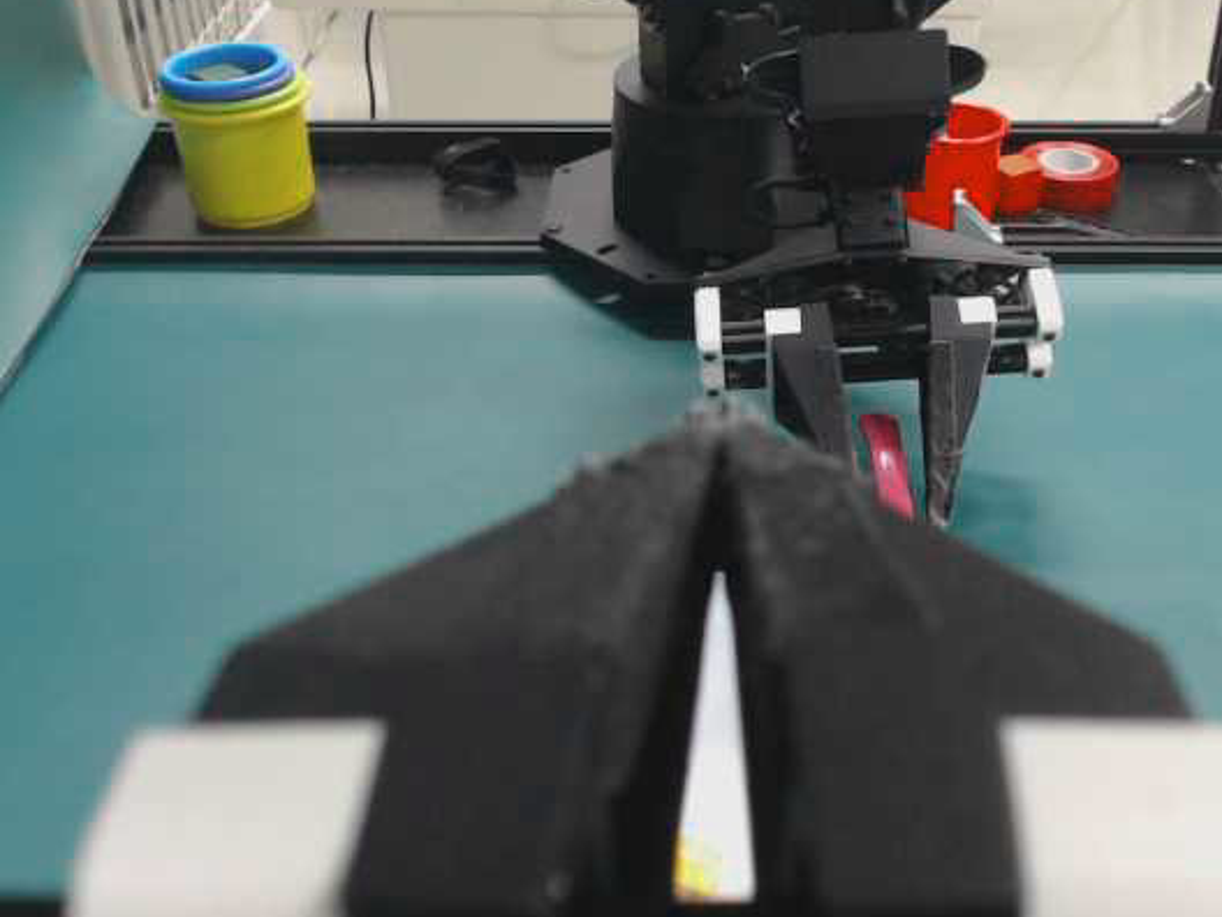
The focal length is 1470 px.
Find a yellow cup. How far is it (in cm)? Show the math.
Location: (239, 137)
Edges: (236, 103), (256, 227)
Apparent size = √((256 - 236)² + (227 - 103)²) = 126 px
Actual size ≈ 7.1 cm
Depth = focal length · actual size / apparent size = 1470 · 7.1 / 126 = 82.8 cm
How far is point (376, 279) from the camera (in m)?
0.78
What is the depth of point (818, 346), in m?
0.52
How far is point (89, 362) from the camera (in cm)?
70.3
